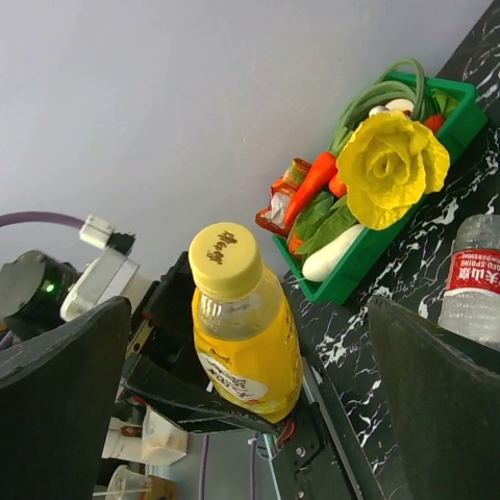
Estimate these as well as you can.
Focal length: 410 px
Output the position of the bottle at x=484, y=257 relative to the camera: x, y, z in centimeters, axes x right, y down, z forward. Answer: (23.6, 0.4, 41.9)
